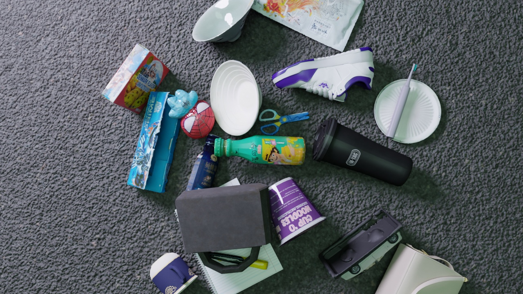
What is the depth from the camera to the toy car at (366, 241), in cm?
85.6
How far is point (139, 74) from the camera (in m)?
0.881
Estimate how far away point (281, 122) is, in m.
0.916
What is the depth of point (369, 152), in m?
0.811
